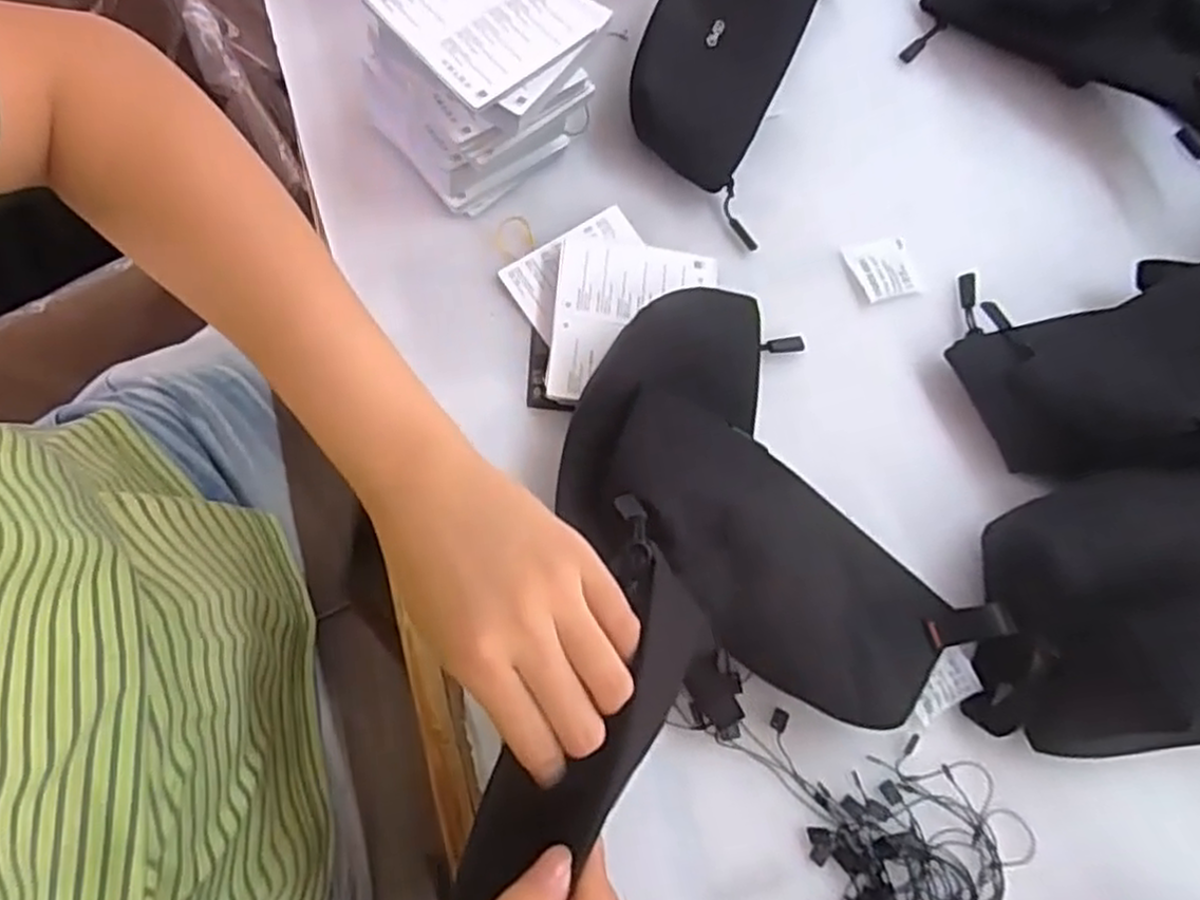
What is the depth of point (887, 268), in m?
0.48
